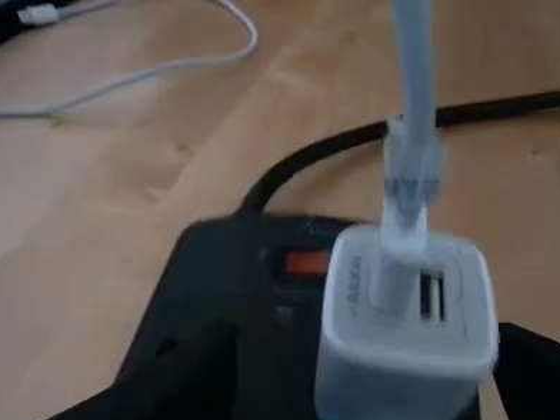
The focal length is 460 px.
Sideways, where's the white charger block compared to the fingertips? Report lengths in cm.
0.5 to the right
distance camera the white charger block
Report lengths in cm. Leave out the unit.
8.1
